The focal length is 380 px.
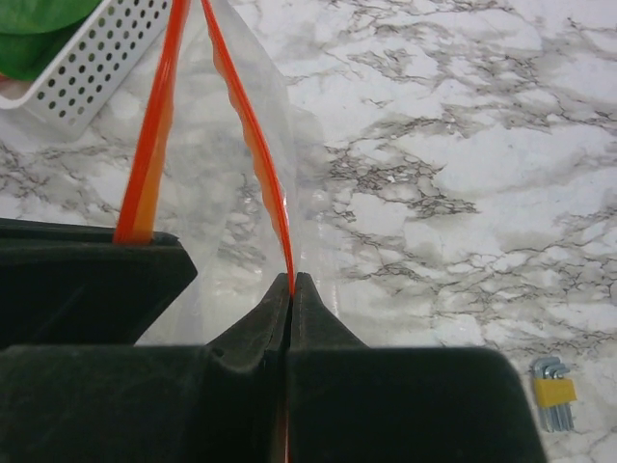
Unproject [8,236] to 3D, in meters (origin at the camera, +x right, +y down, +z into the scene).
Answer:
(-0.074, 0.001, 0.092)

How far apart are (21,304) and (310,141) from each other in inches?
13.14

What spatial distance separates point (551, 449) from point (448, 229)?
0.683 ft

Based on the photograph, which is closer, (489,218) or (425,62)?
(489,218)

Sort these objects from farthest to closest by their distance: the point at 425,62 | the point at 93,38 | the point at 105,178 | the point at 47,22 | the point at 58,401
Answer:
the point at 425,62 > the point at 105,178 > the point at 93,38 > the point at 47,22 > the point at 58,401

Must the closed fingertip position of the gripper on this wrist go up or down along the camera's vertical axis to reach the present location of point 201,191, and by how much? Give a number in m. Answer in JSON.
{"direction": "up", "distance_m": 0.062}

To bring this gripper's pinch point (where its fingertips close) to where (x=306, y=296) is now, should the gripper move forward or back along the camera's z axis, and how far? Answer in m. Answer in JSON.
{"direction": "back", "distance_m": 0.032}

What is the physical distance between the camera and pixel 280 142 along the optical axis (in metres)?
0.392

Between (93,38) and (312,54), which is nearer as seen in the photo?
(93,38)

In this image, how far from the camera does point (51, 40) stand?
33.2cm

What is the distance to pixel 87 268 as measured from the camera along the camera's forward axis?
99 millimetres

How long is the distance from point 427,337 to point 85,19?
1.397ft

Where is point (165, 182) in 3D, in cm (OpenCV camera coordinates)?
(-14.9, -5.2, 38.6)

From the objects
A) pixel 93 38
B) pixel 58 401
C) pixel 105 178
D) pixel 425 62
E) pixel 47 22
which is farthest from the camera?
pixel 425 62

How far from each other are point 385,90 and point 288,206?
16.8 centimetres

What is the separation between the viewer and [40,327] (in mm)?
93

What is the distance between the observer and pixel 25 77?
0.338 m

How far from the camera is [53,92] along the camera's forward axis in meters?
0.342

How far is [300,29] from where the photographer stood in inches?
16.95

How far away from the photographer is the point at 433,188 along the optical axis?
380 mm

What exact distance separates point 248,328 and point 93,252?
47mm

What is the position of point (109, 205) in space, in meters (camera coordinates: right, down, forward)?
(-0.205, -0.028, 0.382)

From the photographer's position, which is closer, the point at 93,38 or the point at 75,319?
the point at 75,319

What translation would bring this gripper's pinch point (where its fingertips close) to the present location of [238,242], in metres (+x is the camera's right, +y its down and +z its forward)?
(-0.065, -0.011, 0.221)

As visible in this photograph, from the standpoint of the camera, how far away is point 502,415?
1.19 inches

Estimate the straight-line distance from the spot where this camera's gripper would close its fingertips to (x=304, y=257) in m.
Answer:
0.216

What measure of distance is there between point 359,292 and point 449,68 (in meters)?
0.267
